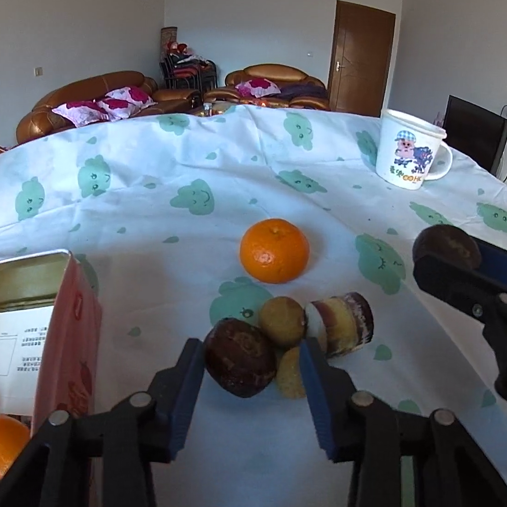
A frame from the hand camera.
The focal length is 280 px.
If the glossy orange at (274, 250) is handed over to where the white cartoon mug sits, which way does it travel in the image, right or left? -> right
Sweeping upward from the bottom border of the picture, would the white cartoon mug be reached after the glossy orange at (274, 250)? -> yes
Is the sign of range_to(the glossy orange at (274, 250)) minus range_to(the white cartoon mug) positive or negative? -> negative
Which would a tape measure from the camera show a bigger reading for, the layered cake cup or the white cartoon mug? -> the white cartoon mug
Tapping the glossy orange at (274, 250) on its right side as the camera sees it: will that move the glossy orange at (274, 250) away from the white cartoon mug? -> yes
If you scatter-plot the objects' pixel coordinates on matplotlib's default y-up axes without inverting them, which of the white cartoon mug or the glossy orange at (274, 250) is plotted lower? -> the white cartoon mug
